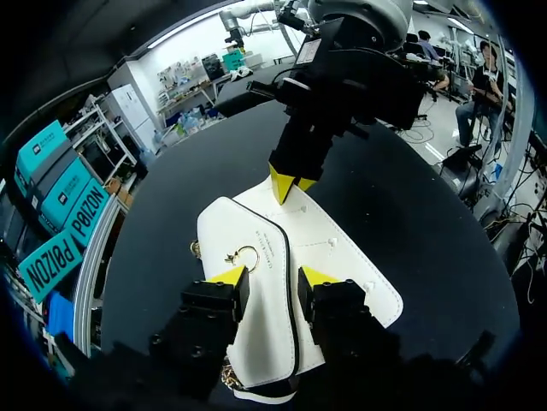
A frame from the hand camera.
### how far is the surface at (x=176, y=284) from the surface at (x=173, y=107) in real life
193.5 inches.

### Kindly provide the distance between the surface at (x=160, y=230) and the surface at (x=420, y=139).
83.1 inches.

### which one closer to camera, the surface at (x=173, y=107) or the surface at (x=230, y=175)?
The surface at (x=230, y=175).

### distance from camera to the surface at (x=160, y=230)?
12.2 inches.

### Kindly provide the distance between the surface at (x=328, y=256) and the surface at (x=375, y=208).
4.3 inches.

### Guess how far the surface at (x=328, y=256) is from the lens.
5.5 inches.

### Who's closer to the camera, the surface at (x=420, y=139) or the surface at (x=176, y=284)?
The surface at (x=176, y=284).

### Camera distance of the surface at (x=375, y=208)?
8.0 inches.

